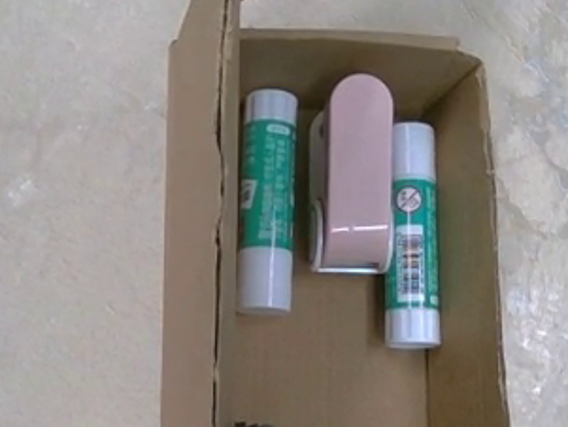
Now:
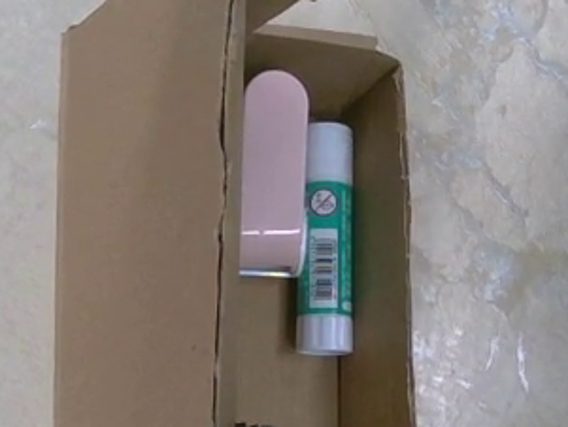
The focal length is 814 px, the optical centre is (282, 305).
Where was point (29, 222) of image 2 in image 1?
[146, 195]
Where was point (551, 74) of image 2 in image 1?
out of view
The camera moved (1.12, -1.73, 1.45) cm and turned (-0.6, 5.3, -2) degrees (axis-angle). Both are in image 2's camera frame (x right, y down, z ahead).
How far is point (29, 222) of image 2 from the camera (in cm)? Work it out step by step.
Same point in image 1: (146, 195)
Lens distortion: small
With the camera's turn undone = (146, 195) rotated by (0.6, -5.3, 2) degrees = (71, 178)
Parallax in y = 178 - 222 = -44 px
Pixels from centre = 178 - 305 = -127 px
Depth = (focal length * move down - pixels from centre * move ahead) / parallax = (814 * (-1.73) - (-127) * 1.45) / (-44) = (-1408.22 - (-184.15)) / (-44) = -1224.07 / (-44) = 27.8 cm
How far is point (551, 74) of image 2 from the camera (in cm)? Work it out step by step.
Same point in image 1: out of view, so can't triangulate
Estimated depth ~ 33.4 cm
